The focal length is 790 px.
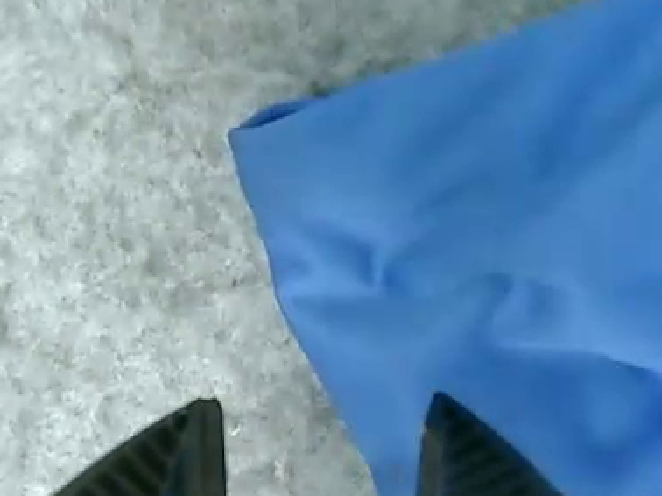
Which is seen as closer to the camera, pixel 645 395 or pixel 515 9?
pixel 515 9

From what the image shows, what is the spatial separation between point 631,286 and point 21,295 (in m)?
0.132

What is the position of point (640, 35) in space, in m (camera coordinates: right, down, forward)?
(0.056, -0.039, 0.153)

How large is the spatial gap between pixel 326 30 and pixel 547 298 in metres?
0.073

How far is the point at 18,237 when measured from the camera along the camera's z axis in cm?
16.7

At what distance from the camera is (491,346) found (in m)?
0.178

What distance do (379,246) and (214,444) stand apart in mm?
60

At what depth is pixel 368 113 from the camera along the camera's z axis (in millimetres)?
154

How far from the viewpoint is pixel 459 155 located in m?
0.160

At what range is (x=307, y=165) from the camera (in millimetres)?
158

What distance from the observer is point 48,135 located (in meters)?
0.159

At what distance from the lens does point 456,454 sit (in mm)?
116

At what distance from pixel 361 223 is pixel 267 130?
2.7 cm

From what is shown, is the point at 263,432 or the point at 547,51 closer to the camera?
the point at 547,51

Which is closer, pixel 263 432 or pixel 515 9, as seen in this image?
pixel 515 9

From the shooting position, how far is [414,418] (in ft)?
0.598

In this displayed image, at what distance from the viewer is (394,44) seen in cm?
15.6

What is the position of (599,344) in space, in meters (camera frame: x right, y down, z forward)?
(0.058, 0.021, 0.177)

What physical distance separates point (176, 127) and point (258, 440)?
8.1 centimetres

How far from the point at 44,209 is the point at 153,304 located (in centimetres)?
3.1

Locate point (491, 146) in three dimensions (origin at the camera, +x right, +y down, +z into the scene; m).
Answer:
(0.031, -0.020, 0.160)
